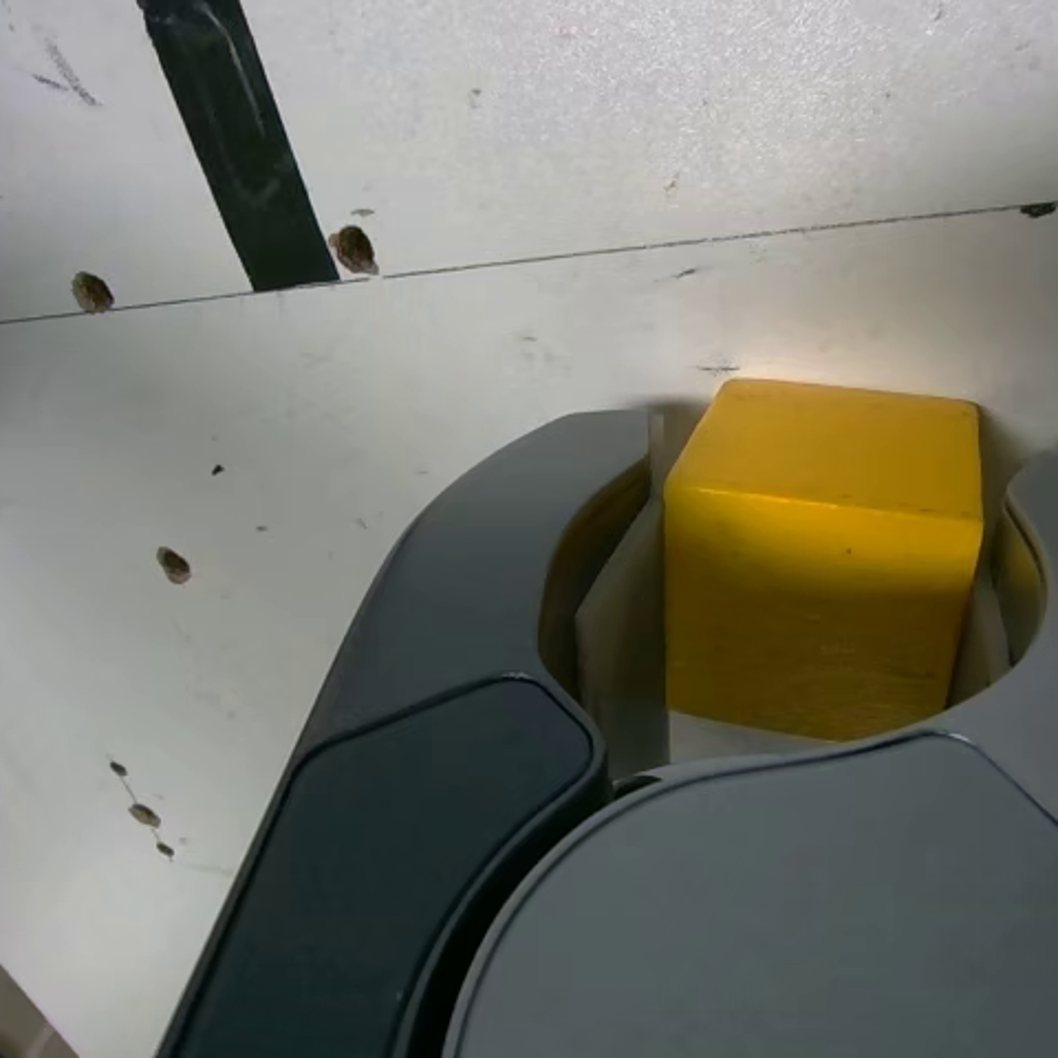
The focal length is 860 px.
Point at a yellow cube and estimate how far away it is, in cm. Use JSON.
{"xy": [823, 505], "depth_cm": 10.4}
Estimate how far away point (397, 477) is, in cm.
17.3
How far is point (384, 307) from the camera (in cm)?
15.4
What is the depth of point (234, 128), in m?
0.14
